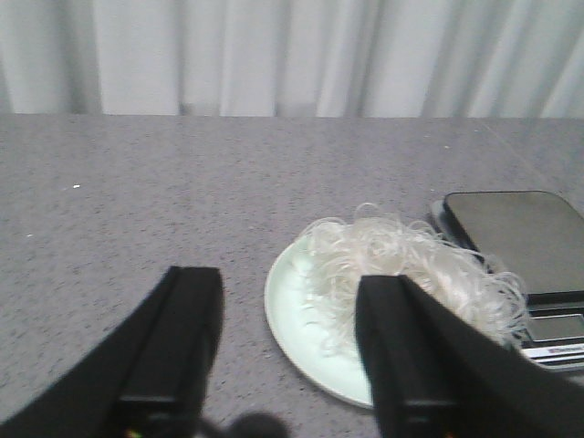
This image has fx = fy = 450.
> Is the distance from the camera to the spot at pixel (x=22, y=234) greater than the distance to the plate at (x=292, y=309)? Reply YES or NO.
YES
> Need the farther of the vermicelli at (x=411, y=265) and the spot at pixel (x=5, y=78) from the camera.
The spot at pixel (x=5, y=78)
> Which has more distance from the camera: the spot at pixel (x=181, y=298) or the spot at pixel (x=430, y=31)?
The spot at pixel (x=430, y=31)
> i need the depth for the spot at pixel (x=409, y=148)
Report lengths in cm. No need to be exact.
63 centimetres
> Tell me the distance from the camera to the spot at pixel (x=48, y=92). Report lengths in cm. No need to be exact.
62 centimetres
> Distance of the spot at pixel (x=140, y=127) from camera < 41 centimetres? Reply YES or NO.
NO
